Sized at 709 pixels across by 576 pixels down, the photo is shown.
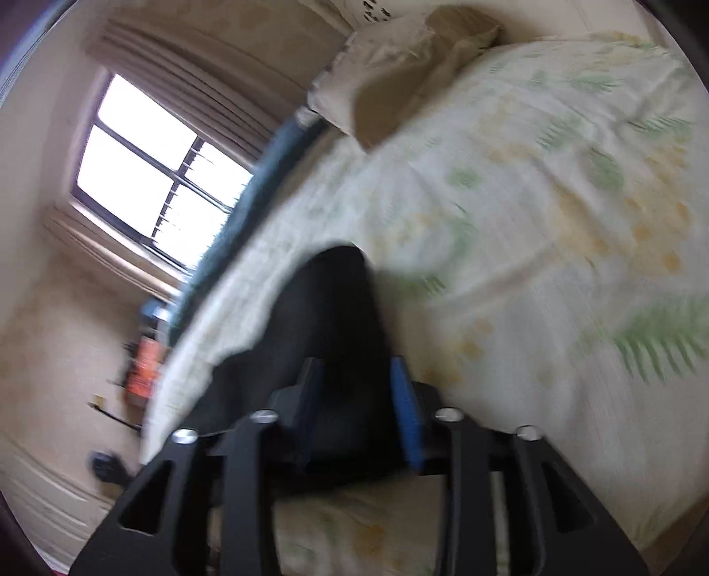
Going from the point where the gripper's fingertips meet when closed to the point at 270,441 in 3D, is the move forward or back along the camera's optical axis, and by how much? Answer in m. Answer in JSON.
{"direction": "back", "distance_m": 0.059}

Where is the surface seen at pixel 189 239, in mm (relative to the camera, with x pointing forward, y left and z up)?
(1821, 1341, 474)

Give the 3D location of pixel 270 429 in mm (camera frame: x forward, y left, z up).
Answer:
(72, 27, -39)

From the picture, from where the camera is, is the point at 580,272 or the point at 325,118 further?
the point at 325,118

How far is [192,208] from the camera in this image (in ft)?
5.451

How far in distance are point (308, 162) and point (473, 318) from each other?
30.00 inches

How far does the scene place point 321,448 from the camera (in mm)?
107

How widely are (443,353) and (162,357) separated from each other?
1.684 m

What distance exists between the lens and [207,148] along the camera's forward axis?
136.5 centimetres

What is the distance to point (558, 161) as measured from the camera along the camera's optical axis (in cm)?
12.4

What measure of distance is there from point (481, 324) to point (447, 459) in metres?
0.077

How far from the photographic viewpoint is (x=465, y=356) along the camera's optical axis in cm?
12.3

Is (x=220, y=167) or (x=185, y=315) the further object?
(x=220, y=167)

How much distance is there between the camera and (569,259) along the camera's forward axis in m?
0.102

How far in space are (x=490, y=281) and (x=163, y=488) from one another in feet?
0.531

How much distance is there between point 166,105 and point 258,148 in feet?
2.281

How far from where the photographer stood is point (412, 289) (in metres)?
0.169

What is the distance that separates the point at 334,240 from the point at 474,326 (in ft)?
0.689

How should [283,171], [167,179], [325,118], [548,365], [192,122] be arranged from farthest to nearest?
[167,179], [192,122], [283,171], [325,118], [548,365]

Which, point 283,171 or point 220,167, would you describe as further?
point 220,167

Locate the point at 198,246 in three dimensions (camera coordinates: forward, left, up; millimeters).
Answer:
(1882, 1285, 423)

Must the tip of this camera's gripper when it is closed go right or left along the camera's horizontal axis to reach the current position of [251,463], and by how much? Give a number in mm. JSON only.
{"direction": "left", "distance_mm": 29}

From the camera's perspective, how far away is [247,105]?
117.3 centimetres

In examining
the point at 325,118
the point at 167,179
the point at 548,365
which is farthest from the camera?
the point at 167,179

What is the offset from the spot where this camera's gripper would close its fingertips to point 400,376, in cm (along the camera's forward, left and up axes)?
(-2.7, -1.5, 0.7)

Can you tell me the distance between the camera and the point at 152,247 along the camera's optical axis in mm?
1784

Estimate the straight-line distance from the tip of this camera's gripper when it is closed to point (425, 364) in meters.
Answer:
0.034
